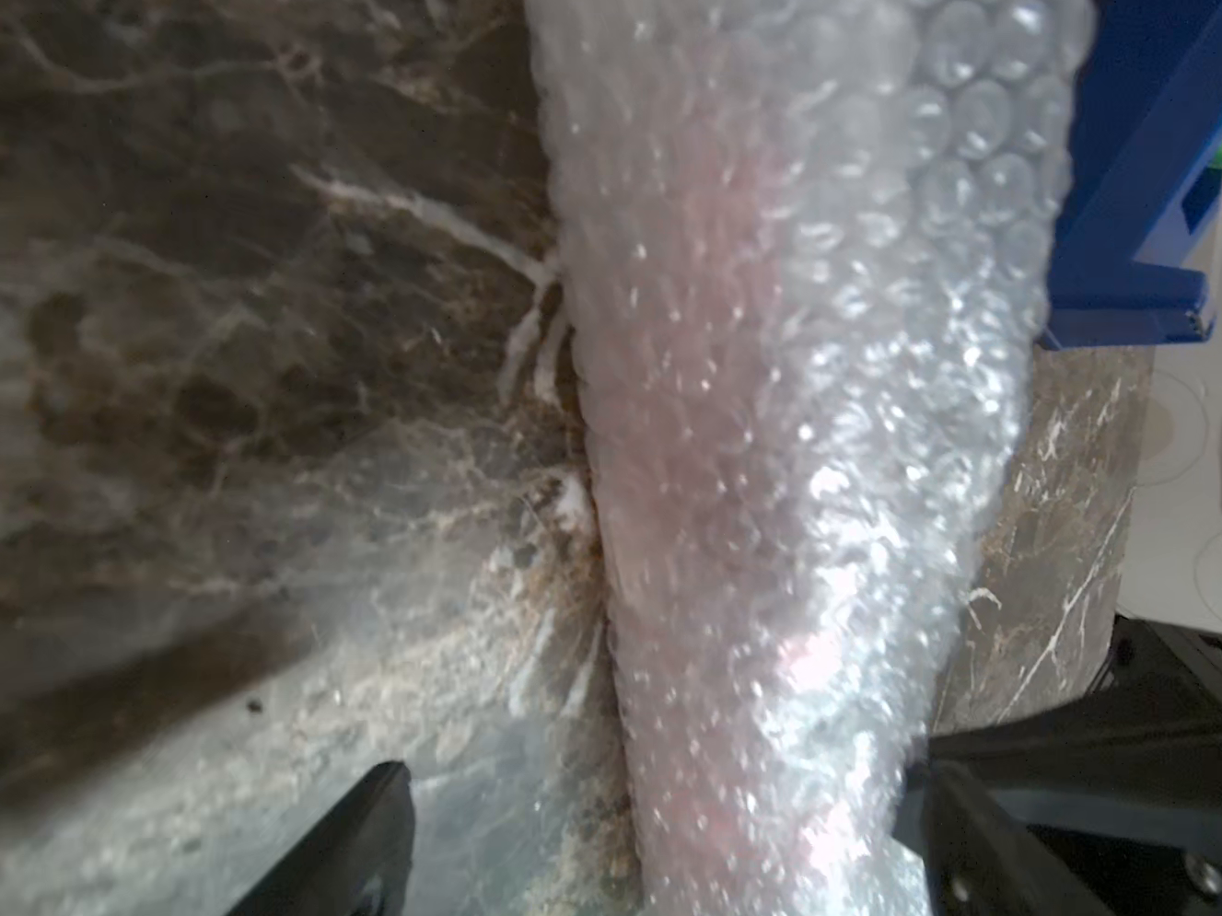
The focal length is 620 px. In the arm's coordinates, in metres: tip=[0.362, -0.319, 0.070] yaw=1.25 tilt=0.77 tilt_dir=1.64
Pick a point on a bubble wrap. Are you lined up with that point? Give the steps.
Bubble wrap: at (810, 62)
Going straight down, the gripper lands at: (497, 653)
Gap right in the picture ≈ 0.022 m
Gap up in the picture ≈ 0.100 m
Picture right, in the arm's axes = (cos(yaw), sin(yaw)) = (cos(1.25), sin(1.25)) = (0.315, 0.949)
Picture up, in the arm's axes = (-sin(yaw), cos(yaw)) = (-0.949, 0.315)
Move = gap right · picture right + gap up · picture up = 0.022 · (0.315, 0.949) + 0.100 · (-0.949, 0.315) = (-0.088, 0.052) m
Goal = tip + move = (0.362, -0.319) + (-0.088, 0.052) = (0.274, -0.267) m
Distance to move = √((-0.088)² + 0.052²) = 0.102 m
Lined up (within 0.02 m)? 0.102 ≥ 0.02, so no
